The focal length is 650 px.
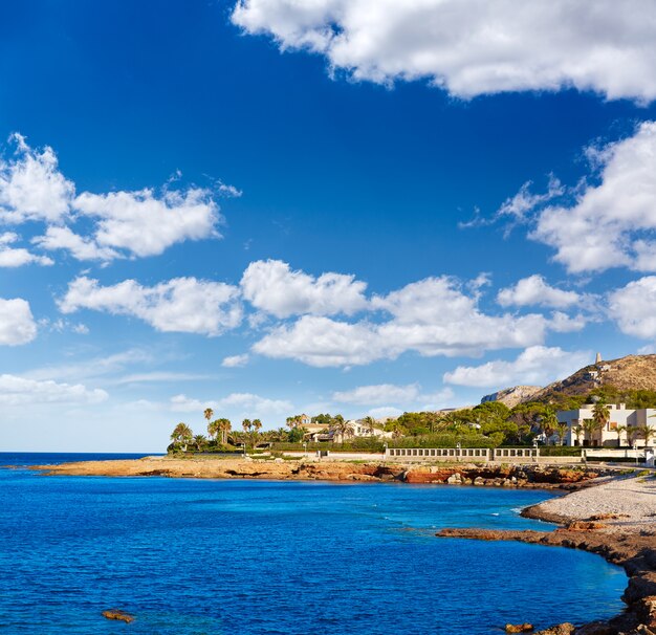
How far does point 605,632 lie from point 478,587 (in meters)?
11.7

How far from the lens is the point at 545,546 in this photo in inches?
1818

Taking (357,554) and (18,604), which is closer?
(18,604)

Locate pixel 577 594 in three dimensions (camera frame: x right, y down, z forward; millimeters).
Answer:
(12632, 14009, 33000)

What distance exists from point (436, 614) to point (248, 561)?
56.2 ft

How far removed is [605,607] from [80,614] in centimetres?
2436

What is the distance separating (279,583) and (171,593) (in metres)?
6.11

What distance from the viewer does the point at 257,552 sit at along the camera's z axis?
4712cm

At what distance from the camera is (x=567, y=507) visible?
6347 cm

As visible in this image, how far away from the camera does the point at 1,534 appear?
186ft

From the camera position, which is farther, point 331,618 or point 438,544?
point 438,544

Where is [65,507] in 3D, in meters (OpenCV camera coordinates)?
(-31.81, 23.05, 79.12)

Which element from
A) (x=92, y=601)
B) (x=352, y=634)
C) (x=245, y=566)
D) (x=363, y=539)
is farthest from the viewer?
(x=363, y=539)

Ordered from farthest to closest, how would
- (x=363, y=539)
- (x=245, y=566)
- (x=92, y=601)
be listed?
(x=363, y=539)
(x=245, y=566)
(x=92, y=601)

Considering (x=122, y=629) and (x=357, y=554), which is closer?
(x=122, y=629)

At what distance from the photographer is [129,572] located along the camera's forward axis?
39.6 metres

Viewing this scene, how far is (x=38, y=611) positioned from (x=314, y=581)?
14563mm

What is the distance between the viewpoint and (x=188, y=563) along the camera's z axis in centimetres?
4288

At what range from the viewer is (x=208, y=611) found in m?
30.8

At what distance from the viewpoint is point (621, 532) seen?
47625 millimetres

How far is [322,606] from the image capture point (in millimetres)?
31891

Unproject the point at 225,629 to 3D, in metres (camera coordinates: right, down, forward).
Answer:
(-4.38, 13.35, 27.97)

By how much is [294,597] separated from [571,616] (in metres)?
13.4
